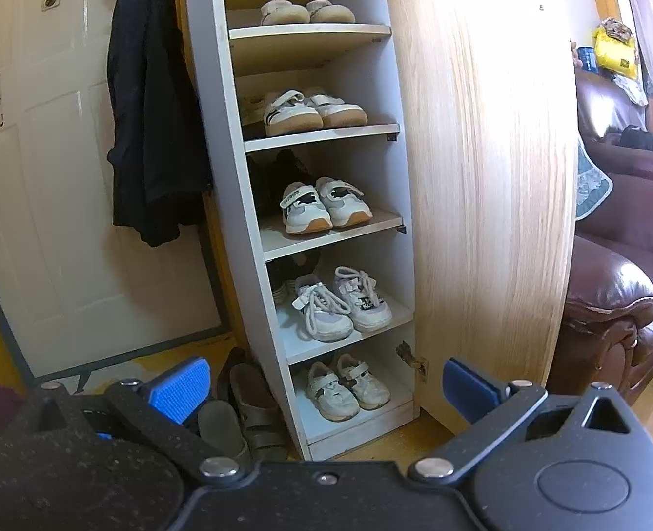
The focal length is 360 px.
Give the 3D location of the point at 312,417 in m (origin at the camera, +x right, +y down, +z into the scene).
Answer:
(-0.031, 0.324, 0.727)

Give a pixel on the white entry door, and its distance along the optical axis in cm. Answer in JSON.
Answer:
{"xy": [33, 180], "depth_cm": 87.5}

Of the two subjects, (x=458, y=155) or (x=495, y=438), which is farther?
(x=458, y=155)

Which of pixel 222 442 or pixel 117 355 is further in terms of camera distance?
pixel 117 355

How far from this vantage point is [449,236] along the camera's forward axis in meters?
0.533

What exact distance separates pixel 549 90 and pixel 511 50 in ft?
0.222

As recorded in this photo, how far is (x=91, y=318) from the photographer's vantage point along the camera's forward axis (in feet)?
3.569

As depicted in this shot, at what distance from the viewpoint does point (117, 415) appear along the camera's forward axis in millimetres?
70

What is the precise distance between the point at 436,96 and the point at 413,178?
14.8cm

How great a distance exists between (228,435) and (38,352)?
960 mm

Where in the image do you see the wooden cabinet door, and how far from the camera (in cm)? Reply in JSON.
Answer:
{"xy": [487, 180], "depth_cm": 43.2}

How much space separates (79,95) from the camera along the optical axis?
2.830 feet

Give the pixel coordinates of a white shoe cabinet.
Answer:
(228,166)

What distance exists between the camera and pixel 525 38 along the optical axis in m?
0.298

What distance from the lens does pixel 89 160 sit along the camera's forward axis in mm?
943

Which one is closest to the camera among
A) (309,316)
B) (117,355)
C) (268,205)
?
(309,316)

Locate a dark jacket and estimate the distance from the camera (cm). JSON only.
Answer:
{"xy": [149, 108], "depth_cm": 67.8}

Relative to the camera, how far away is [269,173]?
31.95 inches

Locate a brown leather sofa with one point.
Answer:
(643, 264)

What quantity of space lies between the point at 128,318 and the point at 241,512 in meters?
1.307

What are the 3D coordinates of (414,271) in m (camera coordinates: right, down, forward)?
(0.159, 0.011, 0.646)

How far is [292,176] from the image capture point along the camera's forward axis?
0.796m
